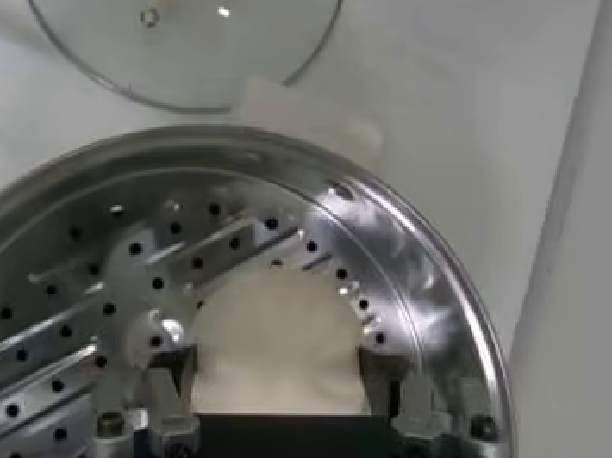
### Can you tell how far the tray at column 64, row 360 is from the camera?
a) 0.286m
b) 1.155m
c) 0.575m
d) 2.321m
a)

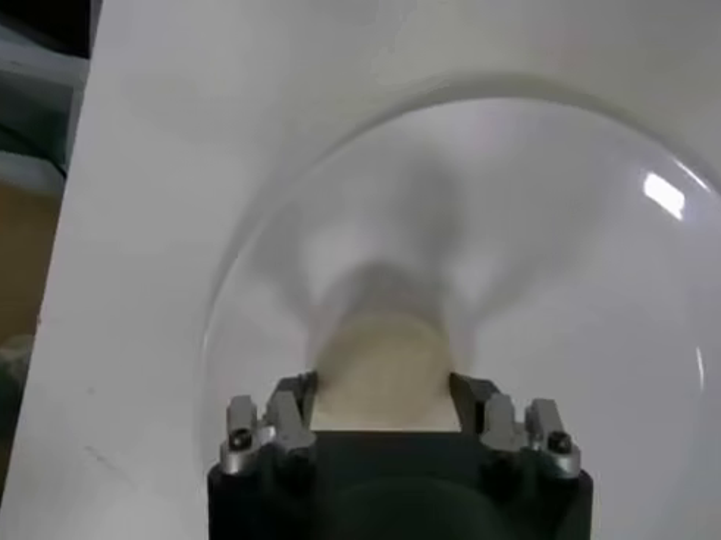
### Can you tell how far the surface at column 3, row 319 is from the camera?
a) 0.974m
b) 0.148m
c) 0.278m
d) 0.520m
a)

